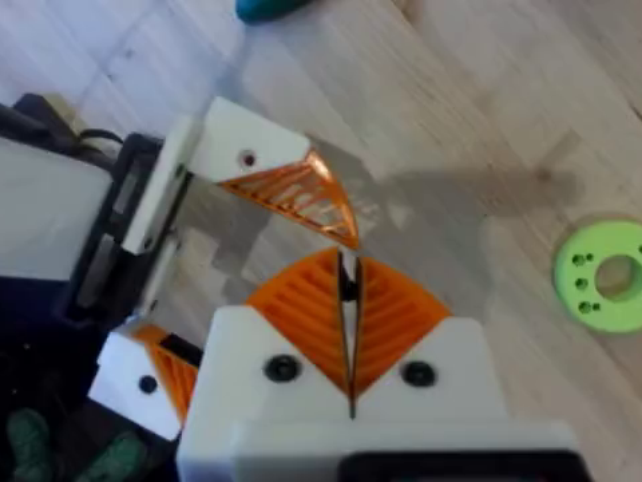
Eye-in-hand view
Looking at the point at x=86, y=181 and the point at x=504, y=259, the one further back is the point at x=504, y=259.
Measured from the camera, the point at x=431, y=22 is 39.0 cm away.
From where the picture was taken, the point at x=158, y=158 is about 23.1 cm away.
